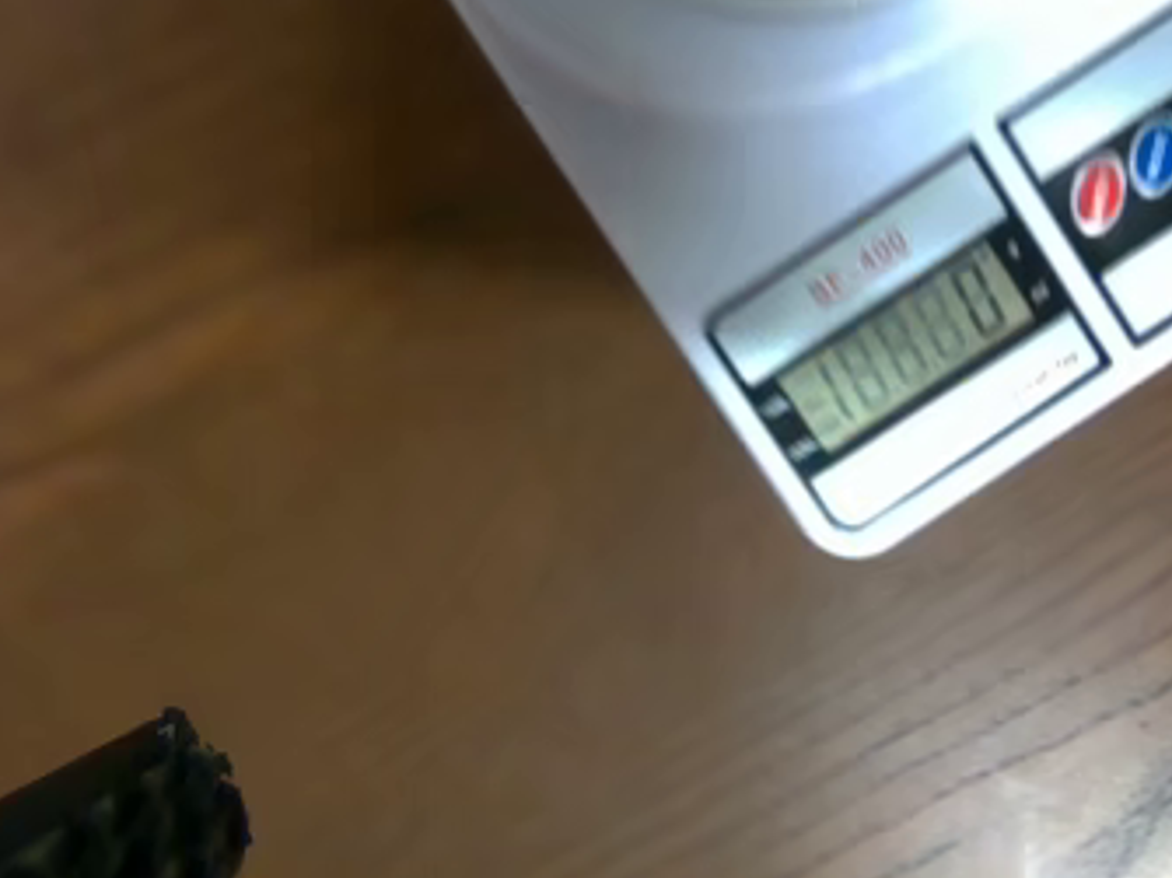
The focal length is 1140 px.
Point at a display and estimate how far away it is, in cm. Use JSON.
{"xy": [967, 309], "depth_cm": 23.7}
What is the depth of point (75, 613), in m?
0.261
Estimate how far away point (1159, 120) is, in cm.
23.4
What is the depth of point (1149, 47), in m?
0.232
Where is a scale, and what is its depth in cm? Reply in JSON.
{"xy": [960, 166], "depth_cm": 23.3}
